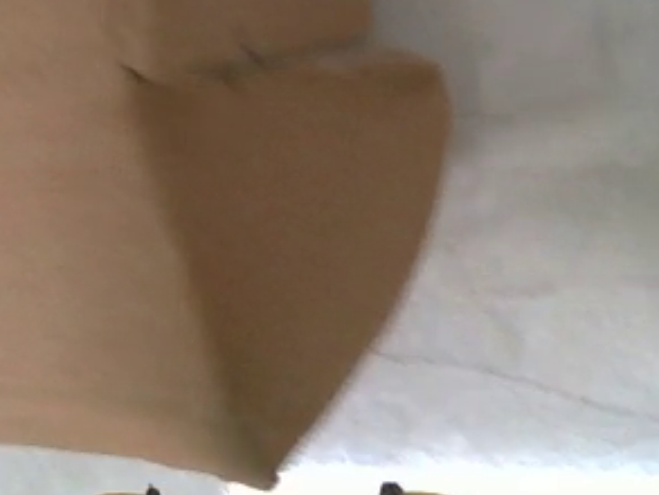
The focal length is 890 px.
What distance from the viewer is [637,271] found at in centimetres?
12.2

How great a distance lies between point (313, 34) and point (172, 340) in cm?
4.1

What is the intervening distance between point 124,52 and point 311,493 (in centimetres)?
9.5

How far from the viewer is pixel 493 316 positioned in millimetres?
132

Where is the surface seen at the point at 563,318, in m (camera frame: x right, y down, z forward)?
(0.033, 0.010, 0.128)

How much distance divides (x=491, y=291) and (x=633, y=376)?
2.2cm

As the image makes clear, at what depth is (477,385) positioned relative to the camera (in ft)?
0.447

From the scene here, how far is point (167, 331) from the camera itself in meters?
0.095

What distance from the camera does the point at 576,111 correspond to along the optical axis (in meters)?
0.119

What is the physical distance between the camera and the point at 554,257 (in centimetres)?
12.6

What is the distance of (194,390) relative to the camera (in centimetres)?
9.7

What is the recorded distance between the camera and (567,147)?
0.121 m

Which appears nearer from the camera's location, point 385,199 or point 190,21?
point 190,21

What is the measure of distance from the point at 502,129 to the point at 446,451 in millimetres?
52

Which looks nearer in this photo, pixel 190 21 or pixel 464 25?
pixel 190 21

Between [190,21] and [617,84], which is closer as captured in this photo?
[190,21]

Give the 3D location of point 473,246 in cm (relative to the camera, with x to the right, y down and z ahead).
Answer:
(2.1, 0.0, 13.0)

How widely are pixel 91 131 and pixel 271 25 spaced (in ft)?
0.078

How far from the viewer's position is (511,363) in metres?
0.133

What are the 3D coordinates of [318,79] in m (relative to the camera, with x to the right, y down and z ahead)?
(-0.001, -0.020, 0.104)

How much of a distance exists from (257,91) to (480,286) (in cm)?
5.2
